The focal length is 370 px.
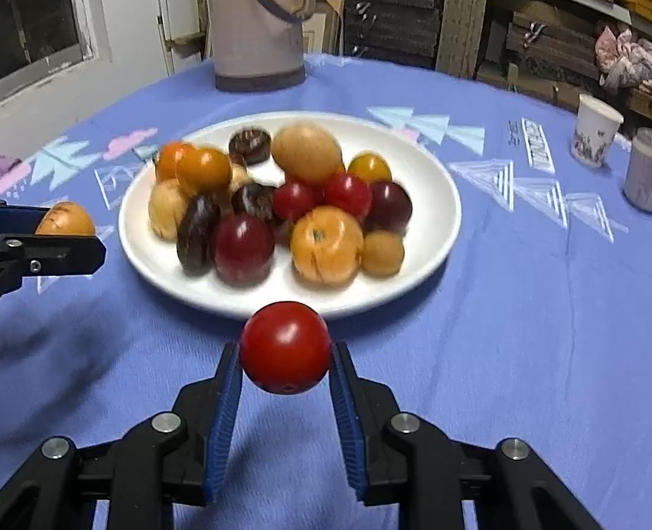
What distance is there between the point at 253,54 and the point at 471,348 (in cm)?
50.7

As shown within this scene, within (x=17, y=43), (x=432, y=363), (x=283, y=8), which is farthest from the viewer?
(x=17, y=43)

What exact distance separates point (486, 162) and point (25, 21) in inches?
61.96

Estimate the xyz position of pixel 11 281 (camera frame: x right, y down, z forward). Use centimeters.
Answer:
(-11.5, 0.6, 9.9)

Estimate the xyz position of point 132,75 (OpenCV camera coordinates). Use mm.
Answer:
(-799, -810, 1252)

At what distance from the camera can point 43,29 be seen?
880 millimetres

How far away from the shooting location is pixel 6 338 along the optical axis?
18.8 cm

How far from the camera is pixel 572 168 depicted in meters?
0.391

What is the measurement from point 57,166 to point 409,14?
4.400 feet

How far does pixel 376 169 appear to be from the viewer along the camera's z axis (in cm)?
27.4

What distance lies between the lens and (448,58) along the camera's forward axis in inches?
48.37

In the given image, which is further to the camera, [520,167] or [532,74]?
[532,74]

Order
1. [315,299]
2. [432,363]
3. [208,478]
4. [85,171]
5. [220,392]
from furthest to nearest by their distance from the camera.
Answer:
[85,171], [315,299], [432,363], [220,392], [208,478]

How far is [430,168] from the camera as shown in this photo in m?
0.295

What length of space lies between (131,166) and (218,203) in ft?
0.675

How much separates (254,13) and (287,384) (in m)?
0.534

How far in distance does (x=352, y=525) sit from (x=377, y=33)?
155.4 centimetres

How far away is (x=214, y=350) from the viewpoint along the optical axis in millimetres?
202

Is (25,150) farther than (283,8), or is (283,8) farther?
(25,150)

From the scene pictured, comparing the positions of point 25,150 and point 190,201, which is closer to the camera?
point 190,201

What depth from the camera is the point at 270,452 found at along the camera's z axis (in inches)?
6.36

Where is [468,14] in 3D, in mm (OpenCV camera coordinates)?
(564, -924, 1072)

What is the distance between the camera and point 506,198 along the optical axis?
1.074ft
